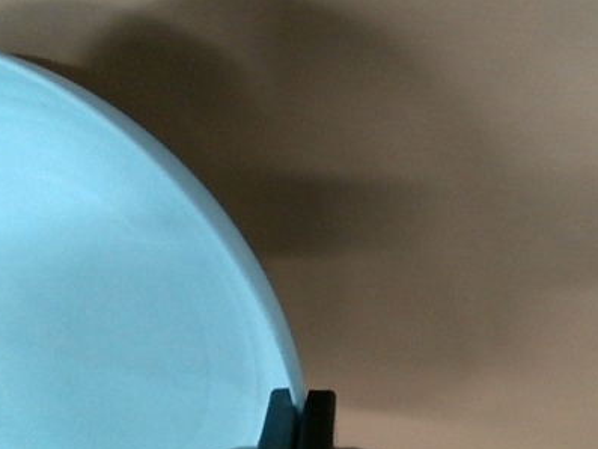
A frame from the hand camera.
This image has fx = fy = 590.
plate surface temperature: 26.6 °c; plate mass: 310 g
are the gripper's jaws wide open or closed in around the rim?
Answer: closed in around the rim
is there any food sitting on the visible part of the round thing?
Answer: no, it's bare
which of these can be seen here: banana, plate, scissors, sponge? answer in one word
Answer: plate
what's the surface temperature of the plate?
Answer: 26.6 °c
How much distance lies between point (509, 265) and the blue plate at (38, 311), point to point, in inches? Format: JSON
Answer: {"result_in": 6.7}
